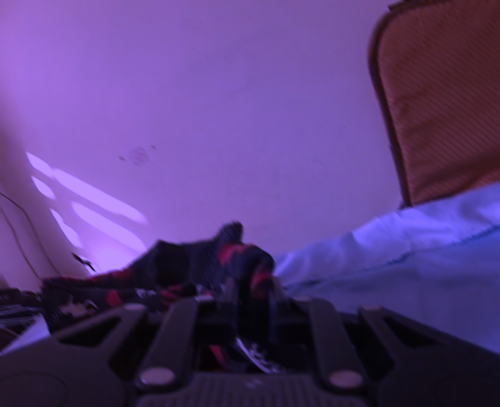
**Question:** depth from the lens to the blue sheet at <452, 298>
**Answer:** Depth: 205 millimeters.

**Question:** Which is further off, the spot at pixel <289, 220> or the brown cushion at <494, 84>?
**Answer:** the spot at pixel <289, 220>

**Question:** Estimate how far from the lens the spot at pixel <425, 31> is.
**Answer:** Around 206 millimeters.

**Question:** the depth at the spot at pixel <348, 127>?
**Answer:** I'd say 290 millimeters.

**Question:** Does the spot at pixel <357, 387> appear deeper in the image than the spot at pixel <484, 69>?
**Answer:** nope

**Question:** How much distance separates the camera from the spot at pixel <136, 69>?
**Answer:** I'd estimate 354 millimeters.

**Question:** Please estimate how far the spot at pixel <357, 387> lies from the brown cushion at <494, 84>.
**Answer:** 276 millimeters

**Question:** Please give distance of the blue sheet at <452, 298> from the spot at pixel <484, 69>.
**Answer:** It comes to 195 millimeters.

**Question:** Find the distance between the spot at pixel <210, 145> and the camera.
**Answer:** Roughly 362 millimeters from the viewpoint.

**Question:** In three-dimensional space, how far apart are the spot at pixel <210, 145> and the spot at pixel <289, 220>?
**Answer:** Somewhere around 128 millimeters.

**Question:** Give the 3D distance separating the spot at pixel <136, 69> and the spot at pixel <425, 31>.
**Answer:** About 326 millimeters.

